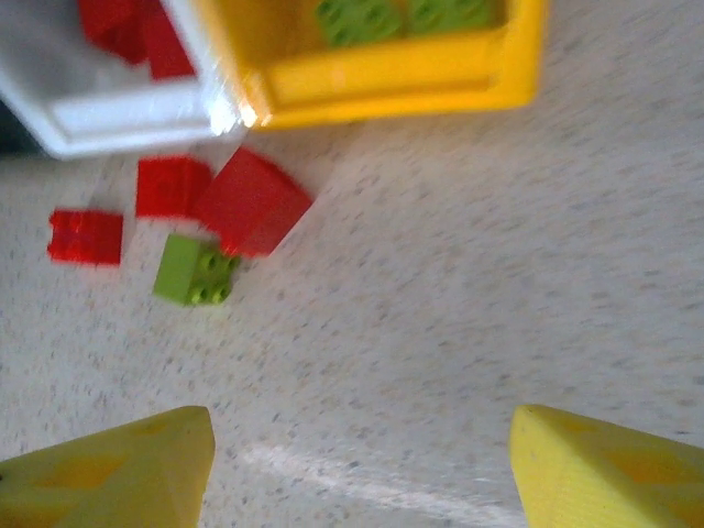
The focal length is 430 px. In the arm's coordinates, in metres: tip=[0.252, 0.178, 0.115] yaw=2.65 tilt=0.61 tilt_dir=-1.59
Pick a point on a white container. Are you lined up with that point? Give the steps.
White container: at (81, 101)
Going straight down, the gripper lands at: (430, 360)
Offset right in the image: about -0.156 m
Offset up in the image: about 0.125 m
Image right, in the arm's axes = (cos(yaw), sin(yaw)) = (cos(2.65), sin(2.65)) = (-0.882, 0.472)
Image up, in the arm's axes = (-sin(yaw), cos(yaw)) = (-0.472, -0.882)
Move = offset right * image right + offset up * image up = -0.156 * (-0.882, 0.472) + 0.125 * (-0.472, -0.882) = (0.079, -0.184) m
Target = tip + move = (0.252, 0.178) + (0.079, -0.184) = (0.331, -0.006) m
Length of the move = sqrt(0.079^2 + (-0.184)^2) = 0.200 m
Lined up (within 0.02 m)? 0.200 >= 0.02, so no
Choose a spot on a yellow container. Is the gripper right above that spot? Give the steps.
Yellow container: at (287, 79)
Going straight down, the gripper lands at: (430, 360)
Offset right in the image: about -0.048 m
Offset up in the image: about 0.117 m
Image right, in the arm's axes = (cos(yaw), sin(yaw)) = (cos(2.65), sin(2.65)) = (-0.882, 0.472)
Image up, in the arm's axes = (-sin(yaw), cos(yaw)) = (-0.472, -0.882)
Move = offset right * image right + offset up * image up = -0.048 * (-0.882, 0.472) + 0.117 * (-0.472, -0.882) = (-0.013, -0.126) m
Target = tip + move = (0.252, 0.178) + (-0.013, -0.126) = (0.239, 0.052) m
Length of the move = sqrt((-0.013)^2 + (-0.126)^2) = 0.127 m
Lined up (within 0.02 m)? 0.127 >= 0.02, so no
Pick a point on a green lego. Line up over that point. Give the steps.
Green lego: at (194, 274)
Going straight down, the gripper lands at: (430, 360)
Offset right in the image: about -0.104 m
Offset up in the image: about 0.041 m
Image right, in the arm's axes = (cos(yaw), sin(yaw)) = (cos(2.65), sin(2.65)) = (-0.882, 0.472)
Image up, in the arm's axes = (-sin(yaw), cos(yaw)) = (-0.472, -0.882)
Move = offset right * image right + offset up * image up = -0.104 * (-0.882, 0.472) + 0.041 * (-0.472, -0.882) = (0.072, -0.085) m
Target = tip + move = (0.252, 0.178) + (0.072, -0.085) = (0.324, 0.093) m
Length of the move = sqrt(0.072^2 + (-0.085)^2) = 0.111 m
Lined up before the move (within 0.02 m)? 0.111 >= 0.02, so no
